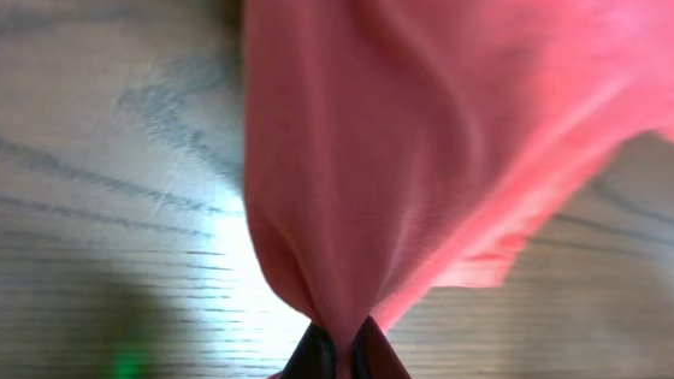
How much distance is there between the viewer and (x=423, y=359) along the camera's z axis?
0.227 m

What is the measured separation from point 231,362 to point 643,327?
26.7 cm

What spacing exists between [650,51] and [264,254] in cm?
20.9

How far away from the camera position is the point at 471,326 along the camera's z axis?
0.226 metres

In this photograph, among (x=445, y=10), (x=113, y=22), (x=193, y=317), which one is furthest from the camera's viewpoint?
(x=193, y=317)

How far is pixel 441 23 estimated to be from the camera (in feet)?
0.542

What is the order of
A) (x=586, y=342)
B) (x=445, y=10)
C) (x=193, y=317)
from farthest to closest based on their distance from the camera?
(x=586, y=342) → (x=193, y=317) → (x=445, y=10)

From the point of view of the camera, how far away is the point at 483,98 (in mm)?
182

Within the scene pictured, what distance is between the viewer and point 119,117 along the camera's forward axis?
0.153 metres

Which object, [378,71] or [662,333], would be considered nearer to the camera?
[378,71]

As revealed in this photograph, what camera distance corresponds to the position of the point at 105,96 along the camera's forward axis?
15.0 cm

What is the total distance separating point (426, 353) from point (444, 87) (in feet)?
0.495

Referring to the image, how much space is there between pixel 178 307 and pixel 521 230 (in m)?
0.180

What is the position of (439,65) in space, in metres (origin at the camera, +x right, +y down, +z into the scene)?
(0.045, -0.054, 0.172)

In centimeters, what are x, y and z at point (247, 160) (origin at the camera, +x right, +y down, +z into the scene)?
(-3.8, -1.2, 16.8)

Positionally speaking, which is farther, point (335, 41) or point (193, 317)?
point (193, 317)

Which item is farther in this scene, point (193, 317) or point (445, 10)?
point (193, 317)

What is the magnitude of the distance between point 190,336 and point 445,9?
0.192 metres

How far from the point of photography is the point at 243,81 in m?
0.157

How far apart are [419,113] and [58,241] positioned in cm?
16.5

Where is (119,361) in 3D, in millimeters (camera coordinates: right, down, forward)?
(-107, 85, 191)

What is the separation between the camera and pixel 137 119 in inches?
6.10

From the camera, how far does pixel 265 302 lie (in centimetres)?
19.4
